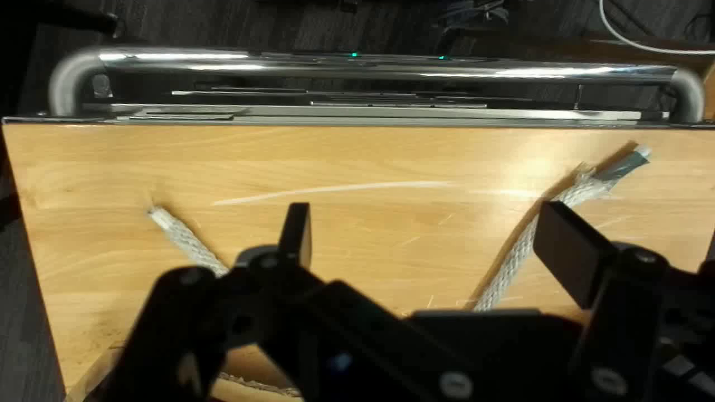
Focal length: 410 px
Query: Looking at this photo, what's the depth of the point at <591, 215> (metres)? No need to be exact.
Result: I'd estimate 0.43 m.
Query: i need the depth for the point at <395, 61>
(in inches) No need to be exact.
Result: The point at <395, 61> sits about 15 in away.
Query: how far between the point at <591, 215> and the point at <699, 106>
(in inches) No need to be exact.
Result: Close to 6 in.
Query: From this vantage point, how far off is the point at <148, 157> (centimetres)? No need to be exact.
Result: I'd estimate 37 cm.
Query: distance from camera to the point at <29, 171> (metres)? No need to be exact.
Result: It's about 0.36 m away.
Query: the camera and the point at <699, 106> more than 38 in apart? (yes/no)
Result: No
